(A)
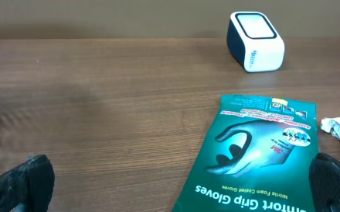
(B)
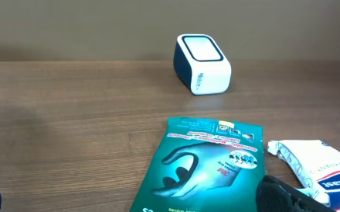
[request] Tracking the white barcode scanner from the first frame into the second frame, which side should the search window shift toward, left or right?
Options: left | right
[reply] left
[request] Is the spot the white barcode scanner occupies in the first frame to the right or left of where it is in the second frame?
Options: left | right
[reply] right
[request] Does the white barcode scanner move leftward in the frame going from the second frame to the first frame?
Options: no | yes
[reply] no
